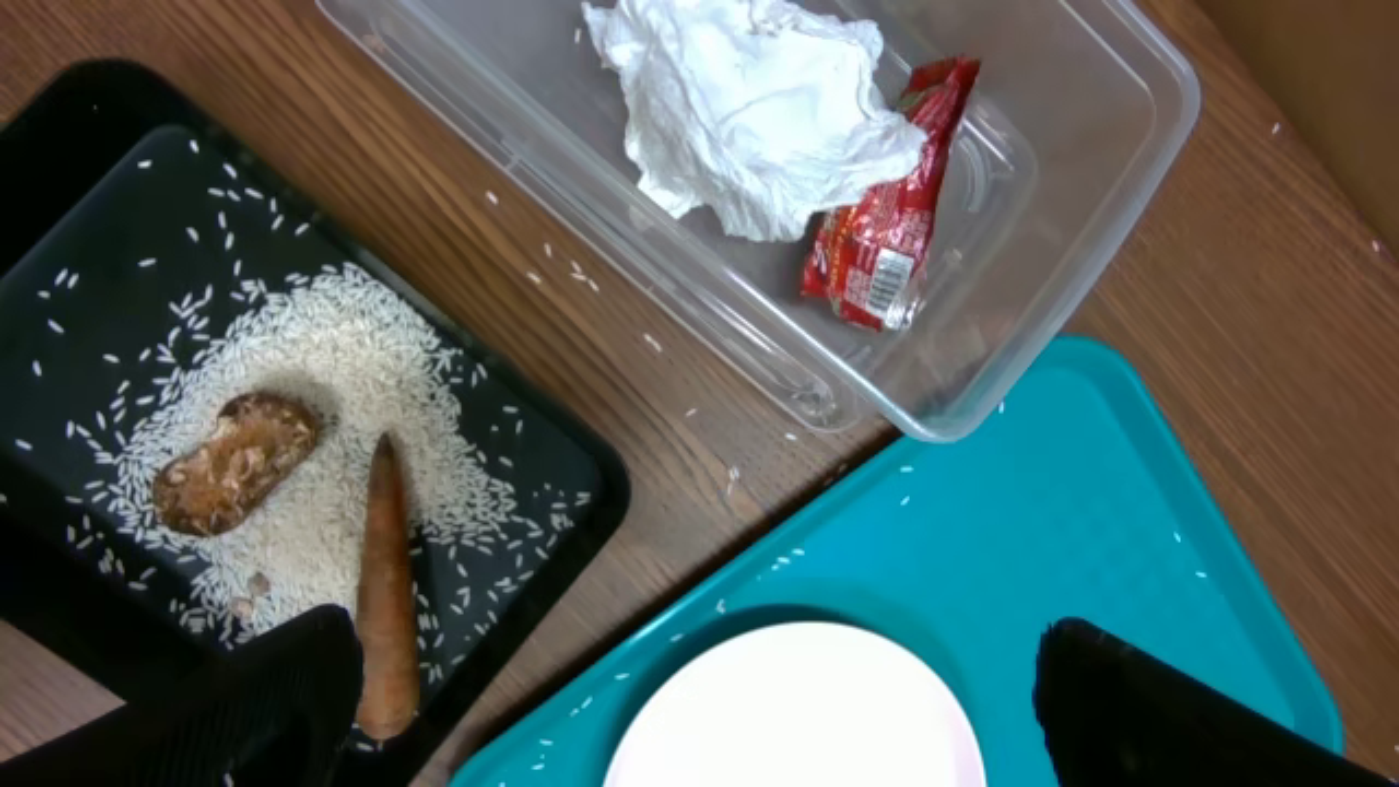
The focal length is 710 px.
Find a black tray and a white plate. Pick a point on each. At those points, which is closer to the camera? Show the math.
Black tray: pixel (99, 215), depth ≈ 29.2 cm
White plate: pixel (809, 707), depth ≈ 34.0 cm
Compare the depths: 29.2 < 34.0
Closer: black tray
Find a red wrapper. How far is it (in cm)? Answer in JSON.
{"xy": [866, 259], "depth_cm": 33.4}
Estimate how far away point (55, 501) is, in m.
0.288
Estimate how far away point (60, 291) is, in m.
0.289
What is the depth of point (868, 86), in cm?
31.9
